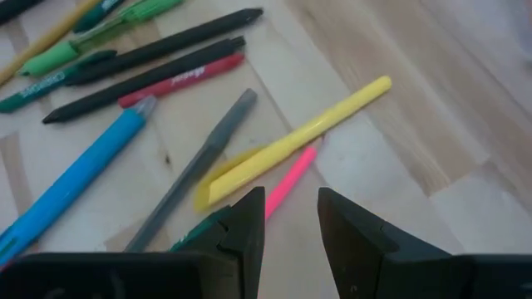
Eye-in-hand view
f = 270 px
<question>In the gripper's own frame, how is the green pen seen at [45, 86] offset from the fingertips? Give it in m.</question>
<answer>left by 0.165 metres, up by 0.032 metres, forward by 0.092 metres</answer>
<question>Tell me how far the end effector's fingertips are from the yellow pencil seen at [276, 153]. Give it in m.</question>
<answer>0.049 metres</answer>
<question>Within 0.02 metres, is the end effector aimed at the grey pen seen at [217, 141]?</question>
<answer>nope</answer>
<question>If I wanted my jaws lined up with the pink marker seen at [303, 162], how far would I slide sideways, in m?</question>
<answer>right by 0.010 metres</answer>
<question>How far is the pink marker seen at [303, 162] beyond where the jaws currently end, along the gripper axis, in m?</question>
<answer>0.049 metres</answer>
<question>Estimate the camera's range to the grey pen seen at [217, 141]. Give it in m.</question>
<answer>0.163 metres</answer>
